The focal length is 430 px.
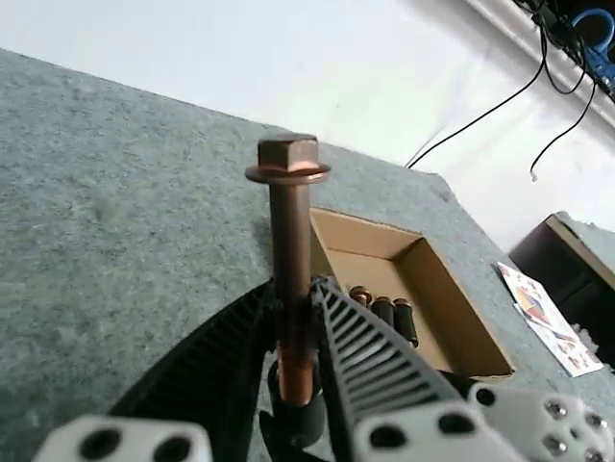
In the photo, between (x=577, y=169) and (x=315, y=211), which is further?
(x=577, y=169)

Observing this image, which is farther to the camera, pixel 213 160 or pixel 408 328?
pixel 213 160

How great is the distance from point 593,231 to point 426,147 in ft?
2.80

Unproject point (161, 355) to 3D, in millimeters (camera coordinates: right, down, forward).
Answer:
(-79, 67, 236)

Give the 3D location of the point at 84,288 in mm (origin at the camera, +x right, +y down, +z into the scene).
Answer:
(-123, 31, 240)

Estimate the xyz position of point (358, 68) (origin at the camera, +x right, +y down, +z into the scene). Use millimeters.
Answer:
(64, -202, 540)

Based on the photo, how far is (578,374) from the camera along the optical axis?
1.636 feet

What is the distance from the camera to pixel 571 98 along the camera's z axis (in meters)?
0.79

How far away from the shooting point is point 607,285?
44.61 inches

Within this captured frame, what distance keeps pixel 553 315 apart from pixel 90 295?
0.58m

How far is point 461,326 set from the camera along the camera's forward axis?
15.31 inches

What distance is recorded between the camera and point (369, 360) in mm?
92

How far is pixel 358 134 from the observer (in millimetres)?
626

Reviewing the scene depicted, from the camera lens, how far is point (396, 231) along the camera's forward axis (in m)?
0.42

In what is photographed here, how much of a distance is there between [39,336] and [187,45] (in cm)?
31.7

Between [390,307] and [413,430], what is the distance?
292 mm

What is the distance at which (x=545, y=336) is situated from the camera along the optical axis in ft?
1.74

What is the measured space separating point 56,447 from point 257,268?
0.26 m

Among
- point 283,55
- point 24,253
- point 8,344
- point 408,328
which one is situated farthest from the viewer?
point 283,55

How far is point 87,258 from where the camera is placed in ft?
0.84

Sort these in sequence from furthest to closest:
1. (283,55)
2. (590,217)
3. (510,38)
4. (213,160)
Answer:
(590,217) > (510,38) > (283,55) > (213,160)

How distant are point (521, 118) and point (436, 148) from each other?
0.18 meters

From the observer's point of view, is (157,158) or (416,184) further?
(416,184)
